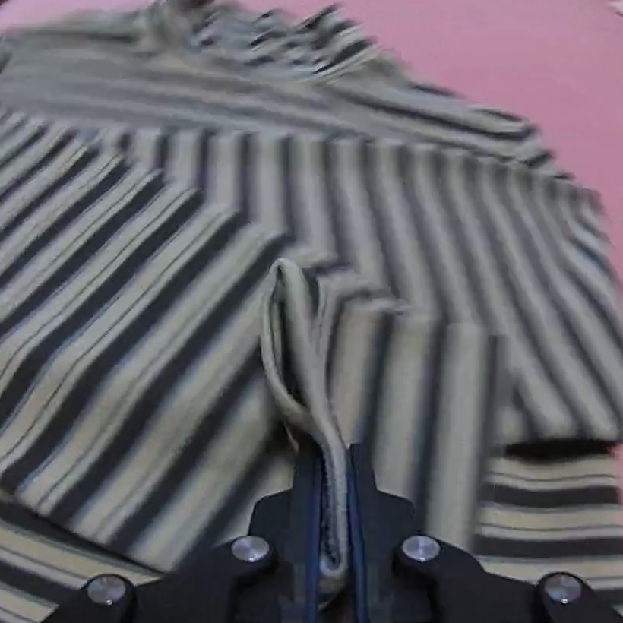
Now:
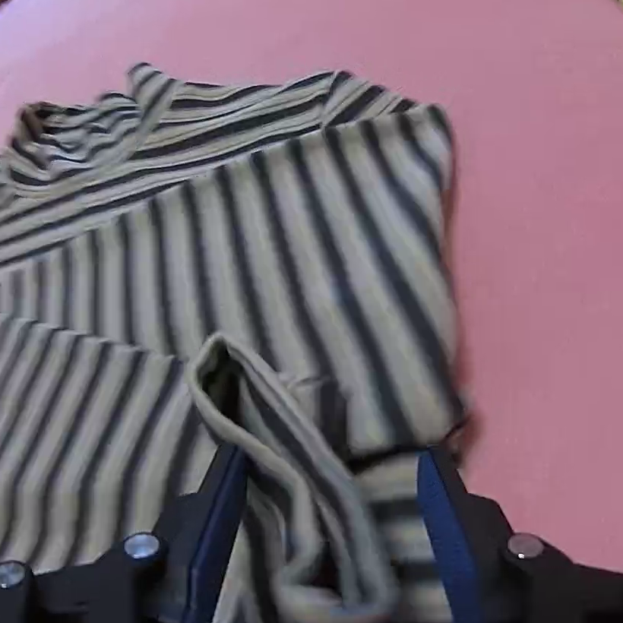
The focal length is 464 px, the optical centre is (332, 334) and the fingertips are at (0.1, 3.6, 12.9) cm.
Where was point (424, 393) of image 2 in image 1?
[596, 404]
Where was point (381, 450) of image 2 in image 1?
[563, 437]
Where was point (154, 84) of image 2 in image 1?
[352, 35]
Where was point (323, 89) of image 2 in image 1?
[516, 130]
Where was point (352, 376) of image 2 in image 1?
[533, 372]
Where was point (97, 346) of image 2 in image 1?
[260, 240]
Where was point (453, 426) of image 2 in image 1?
[617, 436]
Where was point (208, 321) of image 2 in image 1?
[390, 277]
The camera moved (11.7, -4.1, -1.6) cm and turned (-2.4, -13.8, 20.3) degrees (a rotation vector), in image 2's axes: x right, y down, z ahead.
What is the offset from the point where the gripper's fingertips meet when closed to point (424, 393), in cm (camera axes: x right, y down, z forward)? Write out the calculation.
Match in image 1: (596, 404)
Lens distortion: too large to triangulate
Estimated depth ≈ 14.3 cm
Right of the camera = (x − centre x) × depth ÷ focal length = (424 − 332) × 14.3 ÷ 464 = 2.8 cm
Down from the camera = (y − centre y) × depth ÷ focal length = (393 − 334) × 14.3 ÷ 464 = 1.8 cm
Offset = (right, down, depth) − fingertips = (2.8, 1.8, 14.3) − (0.1, 3.6, 12.9) = (2.7, -1.8, 1.4) cm
Is that point where the fingertips would close? no
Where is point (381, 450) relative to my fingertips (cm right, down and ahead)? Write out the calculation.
Match in image 1: (563, 437)
Lens distortion: too large to triangulate
Estimated depth ≈ 13.9 cm
Right of the camera = (x − centre x) × depth ÷ focal length = (381 − 332) × 13.9 ÷ 464 = 1.5 cm
Down from the camera = (y − centre y) × depth ÷ focal length = (450 − 334) × 13.9 ÷ 464 = 3.5 cm
Offset = (right, down, depth) − fingertips = (1.5, 3.5, 13.9) − (0.1, 3.6, 12.9) = (1.4, -0.1, 1.0) cm
Is that point where the fingertips would close? maybe
